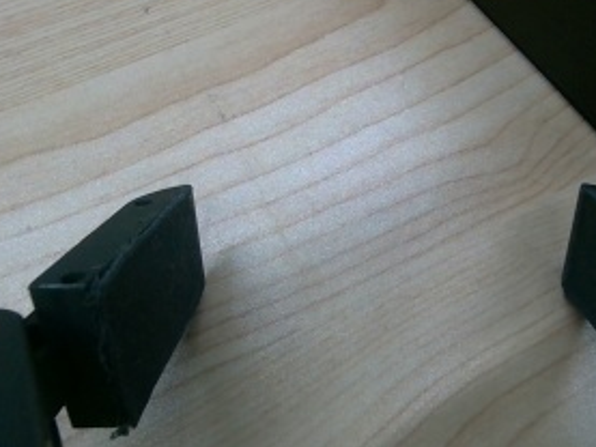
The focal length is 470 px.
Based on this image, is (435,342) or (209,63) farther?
(209,63)

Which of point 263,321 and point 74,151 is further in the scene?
point 74,151

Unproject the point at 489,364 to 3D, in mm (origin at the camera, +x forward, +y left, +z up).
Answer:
(90, -39, -28)

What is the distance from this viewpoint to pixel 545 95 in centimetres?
11.5

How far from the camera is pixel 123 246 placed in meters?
0.068

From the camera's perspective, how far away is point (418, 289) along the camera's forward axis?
9.8 cm

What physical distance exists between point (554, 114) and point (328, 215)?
2.53 inches

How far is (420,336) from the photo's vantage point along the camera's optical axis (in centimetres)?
9.4

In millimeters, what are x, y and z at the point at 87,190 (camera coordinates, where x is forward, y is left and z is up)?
(116, 49, 8)

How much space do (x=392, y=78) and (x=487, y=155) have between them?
3.3cm

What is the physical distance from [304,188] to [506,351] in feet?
0.187

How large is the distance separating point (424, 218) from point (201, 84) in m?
0.068

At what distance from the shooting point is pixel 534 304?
0.094 meters

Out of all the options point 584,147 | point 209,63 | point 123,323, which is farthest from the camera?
point 209,63

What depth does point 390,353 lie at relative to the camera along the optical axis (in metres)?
0.093

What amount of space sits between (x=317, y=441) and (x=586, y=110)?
0.325 feet

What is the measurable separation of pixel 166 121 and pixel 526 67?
95mm

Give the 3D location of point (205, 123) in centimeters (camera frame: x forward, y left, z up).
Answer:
(12.1, 2.3, 2.5)

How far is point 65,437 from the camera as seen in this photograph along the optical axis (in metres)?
0.092

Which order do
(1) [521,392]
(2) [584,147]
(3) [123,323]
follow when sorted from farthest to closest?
(2) [584,147], (1) [521,392], (3) [123,323]

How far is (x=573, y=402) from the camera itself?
0.280 feet

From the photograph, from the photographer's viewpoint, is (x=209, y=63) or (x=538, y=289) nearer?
(x=538, y=289)

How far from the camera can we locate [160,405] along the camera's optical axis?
0.309ft
